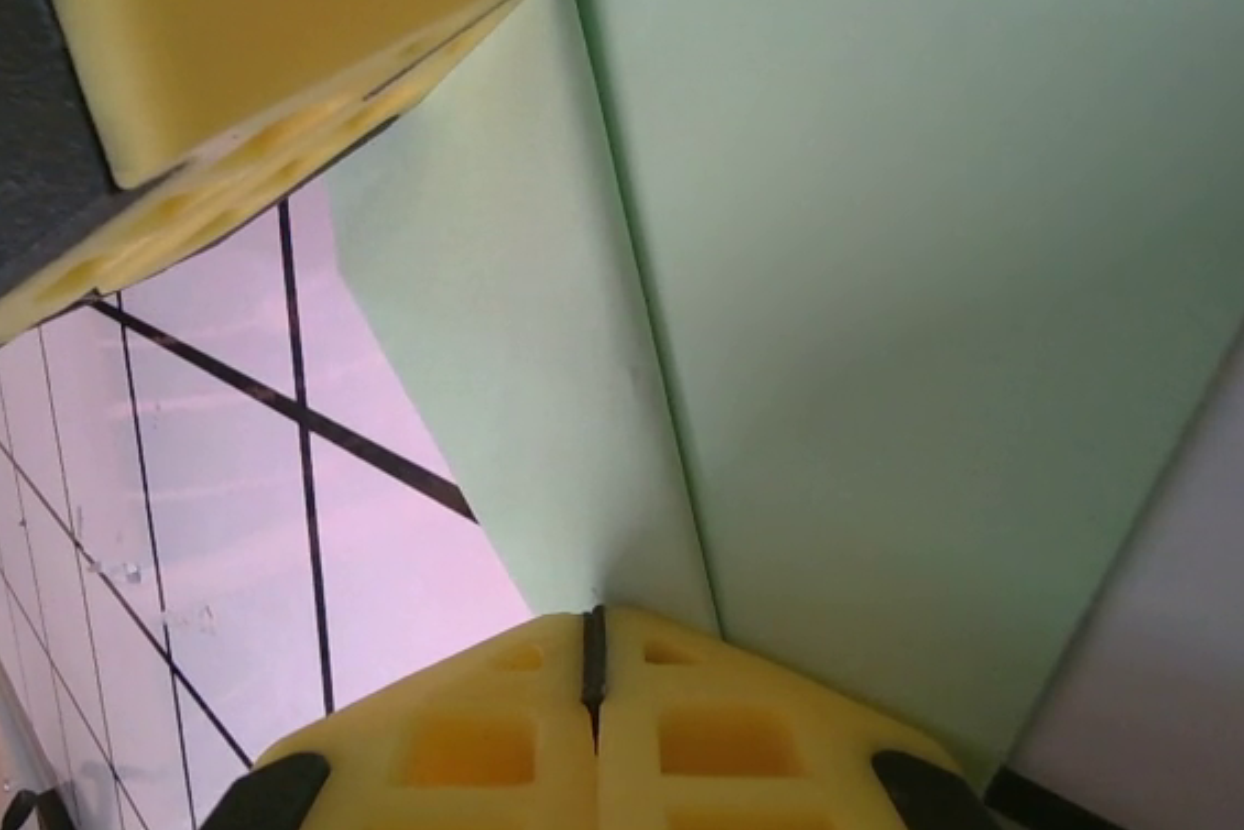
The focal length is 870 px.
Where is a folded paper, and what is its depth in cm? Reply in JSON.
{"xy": [932, 203], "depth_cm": 6.2}
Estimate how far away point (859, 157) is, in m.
0.065
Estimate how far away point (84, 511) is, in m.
0.292
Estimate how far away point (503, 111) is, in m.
0.091
